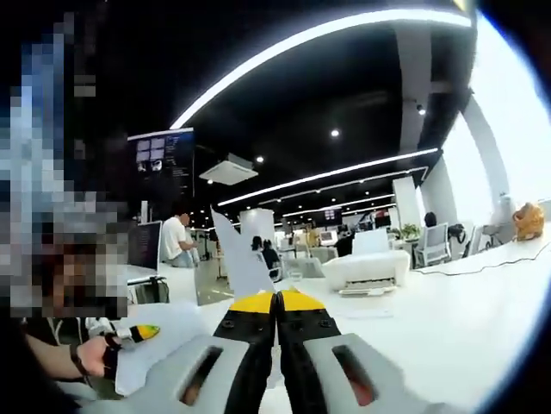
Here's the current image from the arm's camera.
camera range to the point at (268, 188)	4.88 metres
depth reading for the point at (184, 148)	0.77 metres
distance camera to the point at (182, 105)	1.98 metres
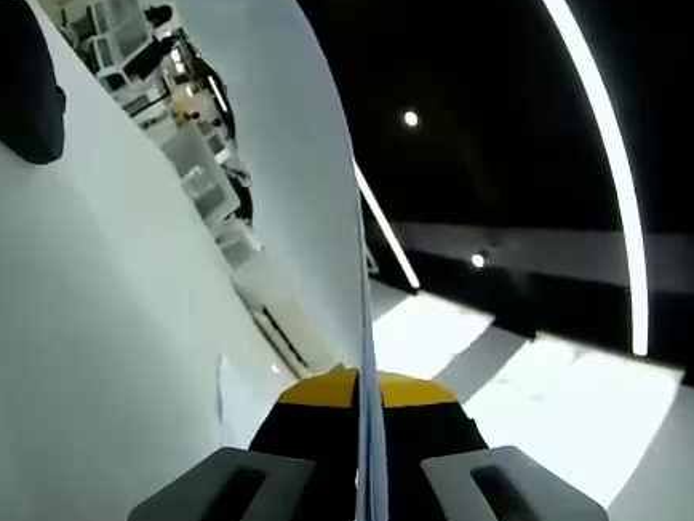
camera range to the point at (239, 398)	0.29 metres
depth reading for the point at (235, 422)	0.24 metres
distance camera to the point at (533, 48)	1.59 metres
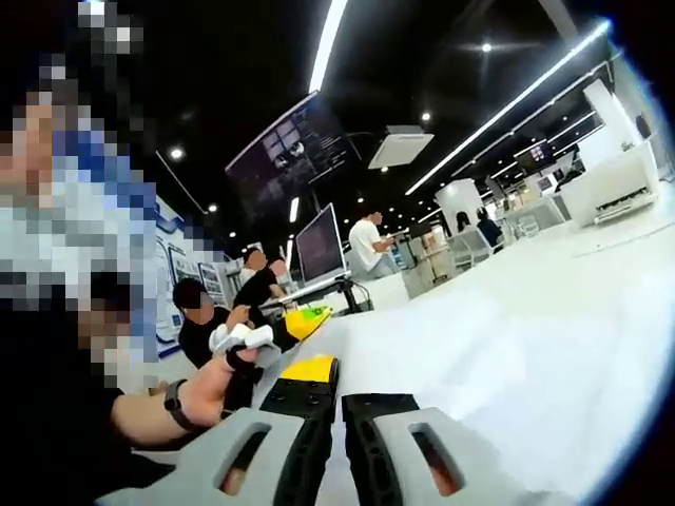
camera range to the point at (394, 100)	2.34 metres
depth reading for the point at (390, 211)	5.09 metres
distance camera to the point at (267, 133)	0.81 metres
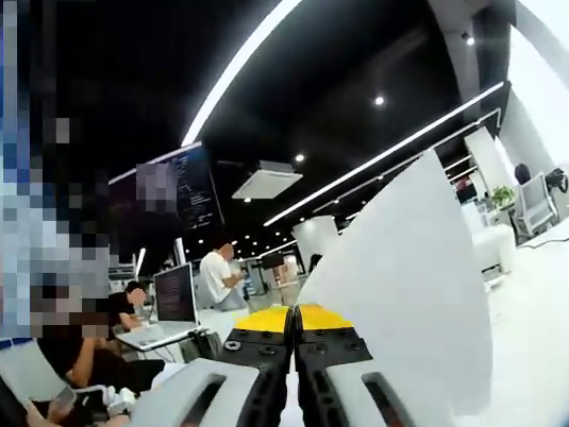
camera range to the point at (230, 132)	2.66 metres
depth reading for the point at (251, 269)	5.18 metres
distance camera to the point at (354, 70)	2.05 metres
